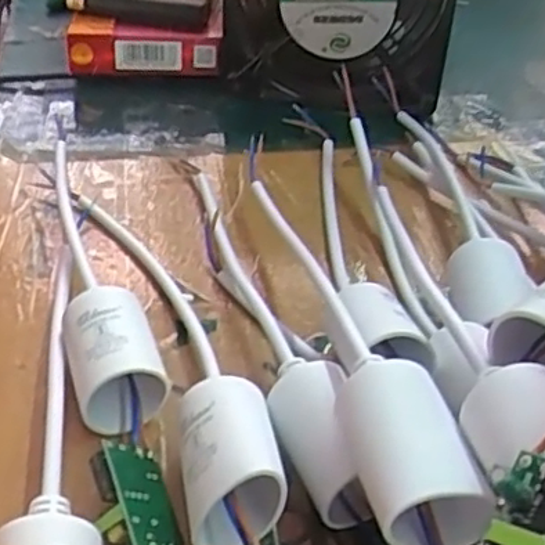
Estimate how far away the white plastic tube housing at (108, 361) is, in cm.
25.6
